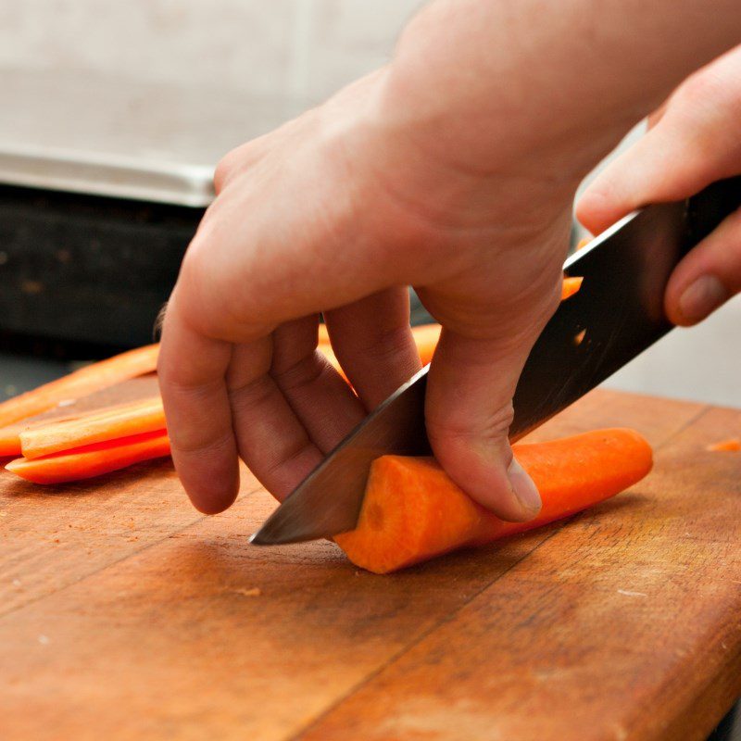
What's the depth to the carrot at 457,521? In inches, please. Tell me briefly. Looks like 17.5 inches.
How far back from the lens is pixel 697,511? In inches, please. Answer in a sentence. The depth is 20.1 inches.
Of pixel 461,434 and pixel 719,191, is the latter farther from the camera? Yes.
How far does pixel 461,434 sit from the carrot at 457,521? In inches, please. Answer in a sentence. It's about 1.1 inches.
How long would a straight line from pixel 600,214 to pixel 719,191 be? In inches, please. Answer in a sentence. It comes to 1.8 inches.
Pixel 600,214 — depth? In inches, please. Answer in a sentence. Pixel 600,214 sits about 20.8 inches away.
